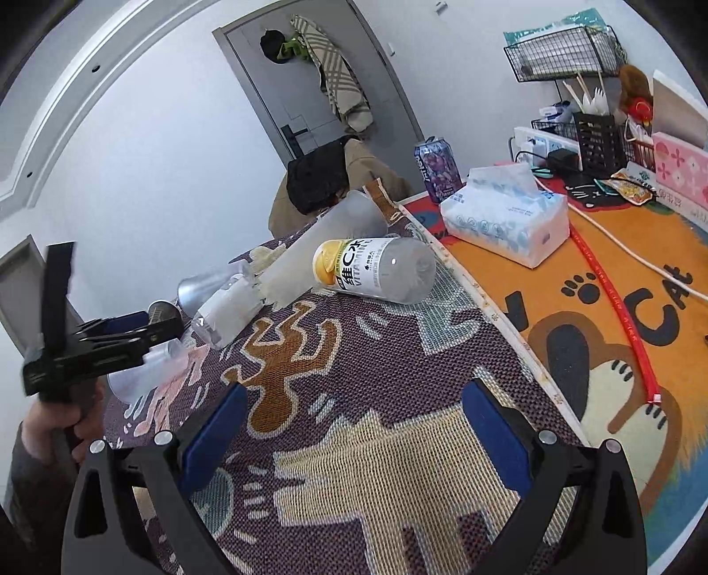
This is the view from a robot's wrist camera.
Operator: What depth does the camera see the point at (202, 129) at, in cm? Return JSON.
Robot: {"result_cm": 127.3}
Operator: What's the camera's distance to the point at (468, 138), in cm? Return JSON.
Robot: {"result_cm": 102.2}
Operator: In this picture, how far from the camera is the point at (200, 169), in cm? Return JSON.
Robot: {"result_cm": 141.6}
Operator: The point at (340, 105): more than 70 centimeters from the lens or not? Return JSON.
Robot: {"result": true}
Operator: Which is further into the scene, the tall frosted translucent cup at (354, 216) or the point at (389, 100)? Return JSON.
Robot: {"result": "point at (389, 100)"}
